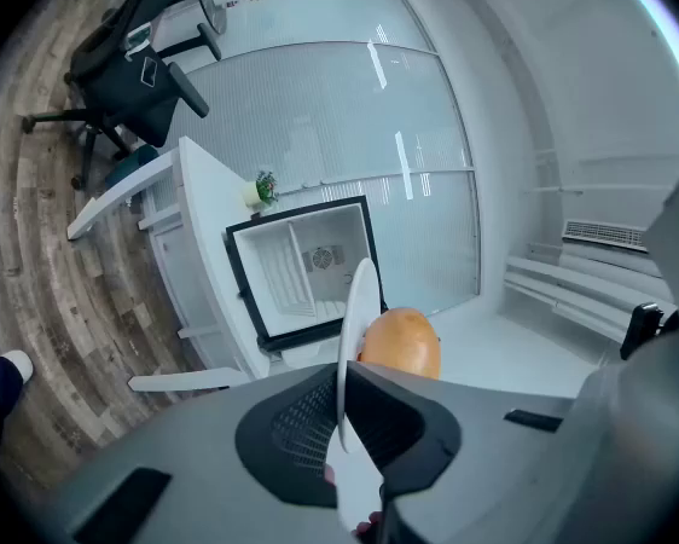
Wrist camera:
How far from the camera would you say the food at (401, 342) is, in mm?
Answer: Roughly 123 millimetres
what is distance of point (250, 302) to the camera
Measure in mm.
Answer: Roughly 557 millimetres
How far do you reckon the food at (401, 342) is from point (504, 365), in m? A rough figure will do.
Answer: Roughly 1.42 metres
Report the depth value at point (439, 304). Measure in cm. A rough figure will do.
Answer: Roughly 128 centimetres
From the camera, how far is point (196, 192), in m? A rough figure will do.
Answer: Roughly 0.39 metres
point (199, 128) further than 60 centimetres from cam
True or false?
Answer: True
